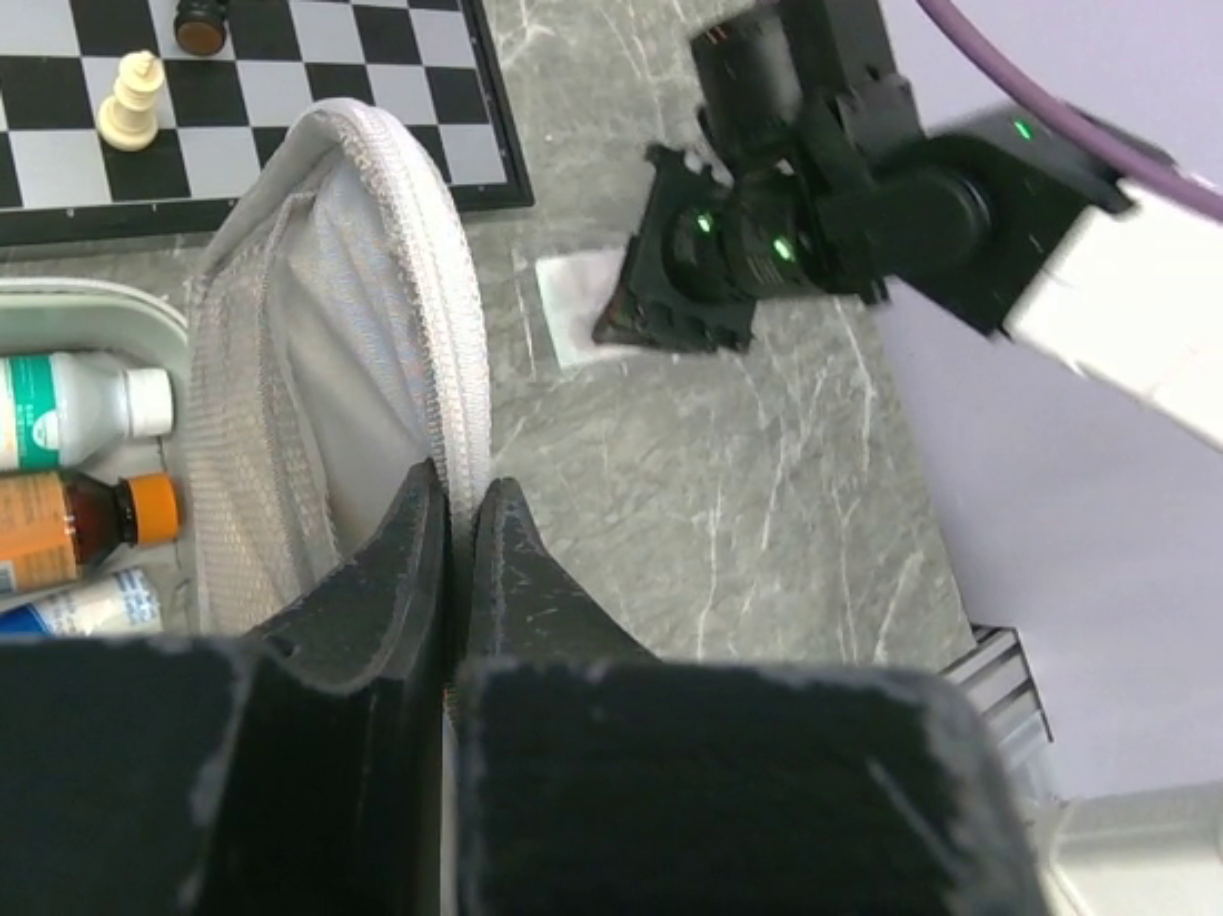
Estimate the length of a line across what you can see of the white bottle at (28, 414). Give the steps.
Actual size ≈ 4.4 cm
Edge pixels: (23, 357), (34, 470)
Size in the image = √((34 - 23)² + (470 - 357)²) = 114 px
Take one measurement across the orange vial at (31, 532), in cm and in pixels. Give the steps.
Actual size ≈ 4.3 cm
Edge pixels: (21, 476), (42, 588)
Size in the image = √((42 - 21)² + (588 - 476)²) = 114 px
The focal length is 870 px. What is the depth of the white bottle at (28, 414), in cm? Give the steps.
Depth = focal length × actual size / size in the image = 870 × 4.4 / 114 = 33.6 cm
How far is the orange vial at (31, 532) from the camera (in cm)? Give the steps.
Depth = focal length × actual size / size in the image = 870 × 4.3 / 114 = 32.8 cm
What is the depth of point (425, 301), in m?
0.129
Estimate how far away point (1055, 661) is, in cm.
67.3
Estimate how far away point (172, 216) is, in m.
0.403
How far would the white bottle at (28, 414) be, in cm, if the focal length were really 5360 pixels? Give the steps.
Depth = focal length × actual size / size in the image = 5360 × 4.4 / 114 = 206.9 cm
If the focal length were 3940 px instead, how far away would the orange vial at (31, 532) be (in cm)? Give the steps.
Depth = focal length × actual size / size in the image = 3940 × 4.3 / 114 = 148.6 cm
